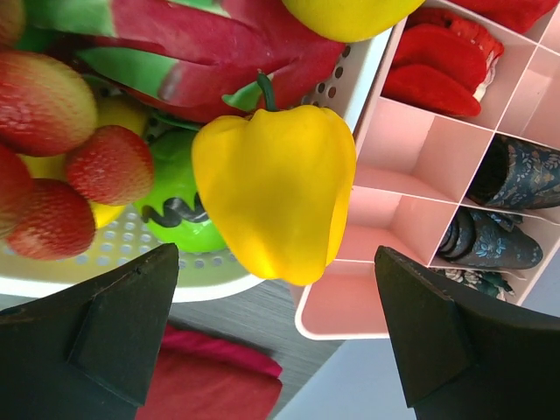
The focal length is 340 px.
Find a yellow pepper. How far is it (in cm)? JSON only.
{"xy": [276, 188], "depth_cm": 13.6}
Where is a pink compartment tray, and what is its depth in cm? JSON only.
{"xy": [412, 149], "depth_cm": 31.0}
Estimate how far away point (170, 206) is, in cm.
18.6
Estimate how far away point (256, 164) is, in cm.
13.6
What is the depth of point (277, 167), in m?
0.133
